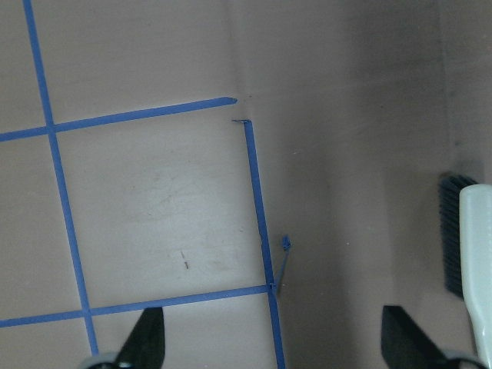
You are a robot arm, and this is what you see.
what move, relative to the hand itself, reaches the brush handle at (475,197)
[1] right 229 mm; up 20 mm; forward 225 mm [2] left 229 mm; up 20 mm; forward 225 mm
Answer: [1]
